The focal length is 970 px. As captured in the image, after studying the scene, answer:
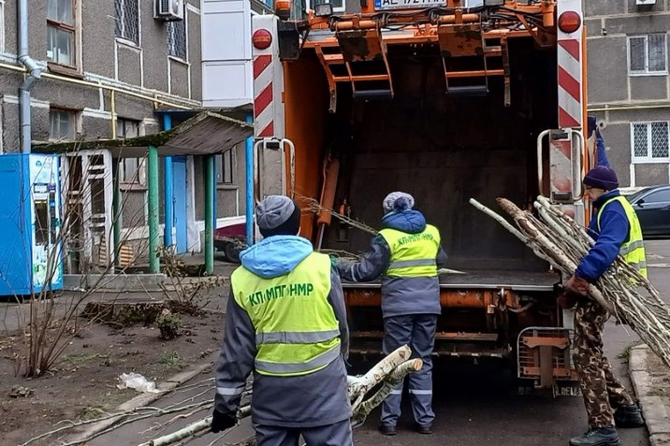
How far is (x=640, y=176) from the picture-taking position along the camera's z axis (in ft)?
96.4

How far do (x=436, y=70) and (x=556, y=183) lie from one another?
213 centimetres

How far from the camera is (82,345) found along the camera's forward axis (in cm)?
962

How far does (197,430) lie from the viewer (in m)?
4.13

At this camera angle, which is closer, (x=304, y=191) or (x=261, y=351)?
(x=261, y=351)

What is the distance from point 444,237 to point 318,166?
134 centimetres

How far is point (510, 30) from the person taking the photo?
301 inches

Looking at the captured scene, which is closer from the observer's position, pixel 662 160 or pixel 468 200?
pixel 468 200

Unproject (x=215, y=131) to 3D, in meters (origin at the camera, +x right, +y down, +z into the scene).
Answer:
(-1.75, -1.34, 14.14)

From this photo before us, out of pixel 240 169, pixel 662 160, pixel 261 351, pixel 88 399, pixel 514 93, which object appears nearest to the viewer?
pixel 261 351

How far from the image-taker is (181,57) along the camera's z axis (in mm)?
20371

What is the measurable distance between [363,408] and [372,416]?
242 cm

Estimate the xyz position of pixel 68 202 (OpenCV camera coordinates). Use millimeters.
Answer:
(-2309, -179, 8310)

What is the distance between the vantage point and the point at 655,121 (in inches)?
1162

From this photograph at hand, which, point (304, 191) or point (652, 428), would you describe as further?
point (304, 191)

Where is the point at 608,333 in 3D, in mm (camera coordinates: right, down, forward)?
(2997, 1214, 10663)

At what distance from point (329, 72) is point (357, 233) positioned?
152 centimetres

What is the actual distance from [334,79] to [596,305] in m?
3.40

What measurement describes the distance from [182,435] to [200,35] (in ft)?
59.5

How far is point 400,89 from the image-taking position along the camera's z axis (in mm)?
9057

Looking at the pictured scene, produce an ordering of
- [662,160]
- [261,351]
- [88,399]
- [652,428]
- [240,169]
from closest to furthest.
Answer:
[261,351] → [652,428] → [88,399] → [240,169] → [662,160]

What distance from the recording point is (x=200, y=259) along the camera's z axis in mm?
17952

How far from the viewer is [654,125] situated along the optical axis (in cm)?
2955
